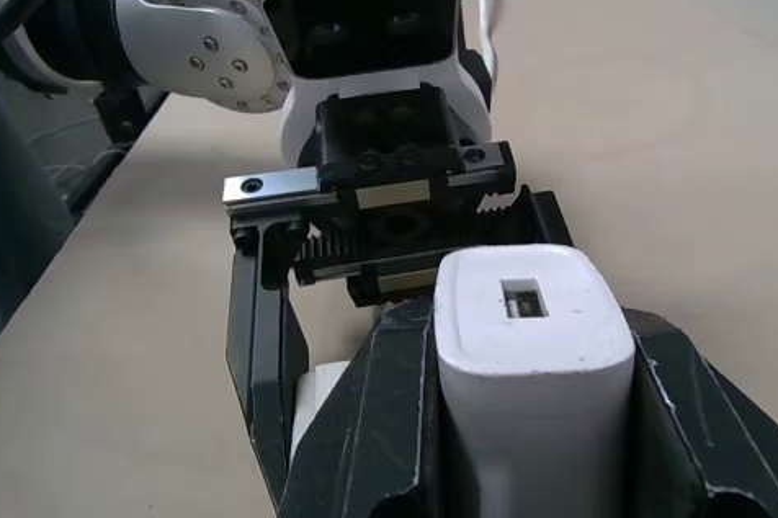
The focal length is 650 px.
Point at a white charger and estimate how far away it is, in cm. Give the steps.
Position in the image: (535, 345)
Edge pixels: (456, 437), (623, 437)
Span in the image = 623 - 456 = 167 px
Actual span ≈ 1.8 cm
Depth = focal length * actual span / span in the image = 650 * 1.8 / 167 = 7.0 cm
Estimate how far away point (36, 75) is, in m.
0.26
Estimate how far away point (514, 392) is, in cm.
6.6
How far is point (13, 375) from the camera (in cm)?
21.7
